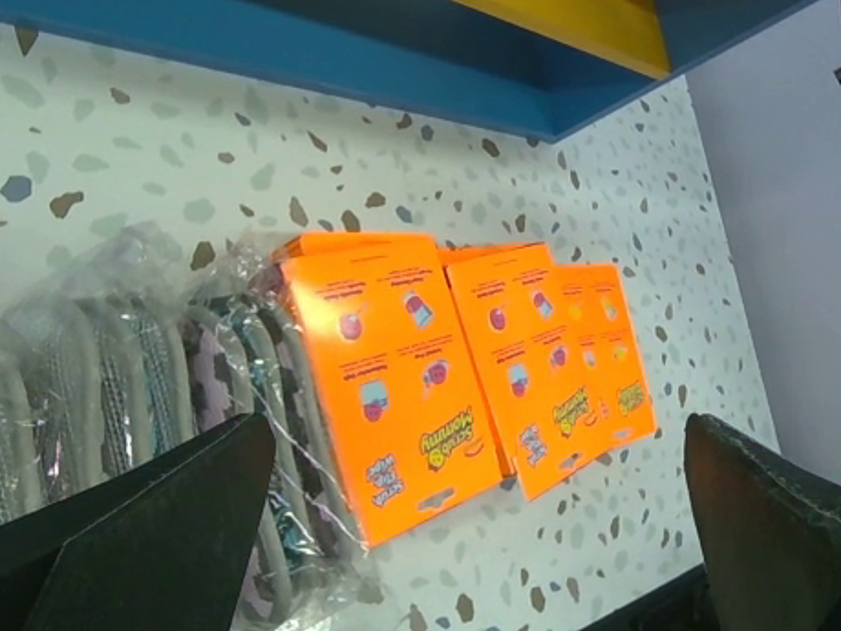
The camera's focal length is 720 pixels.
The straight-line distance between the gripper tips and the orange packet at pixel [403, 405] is 24 cm.
